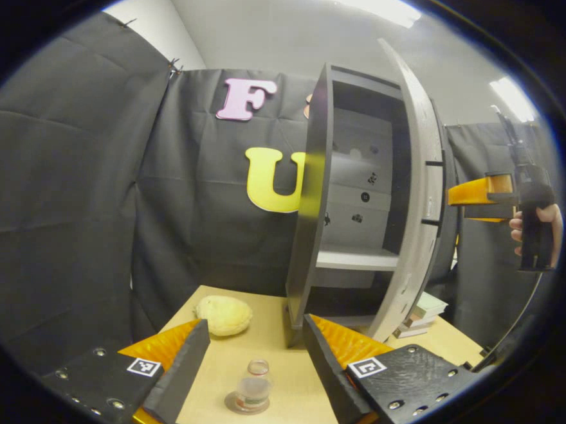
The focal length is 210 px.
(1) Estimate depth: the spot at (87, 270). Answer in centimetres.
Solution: 50.5 centimetres
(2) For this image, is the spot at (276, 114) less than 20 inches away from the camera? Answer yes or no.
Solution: No
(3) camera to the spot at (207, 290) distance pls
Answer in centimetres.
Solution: 84.9 centimetres
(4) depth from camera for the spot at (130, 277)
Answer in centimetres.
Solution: 75.4 centimetres
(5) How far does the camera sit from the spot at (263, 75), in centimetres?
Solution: 92.1 centimetres
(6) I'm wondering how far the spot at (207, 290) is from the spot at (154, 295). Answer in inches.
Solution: 12.4 inches
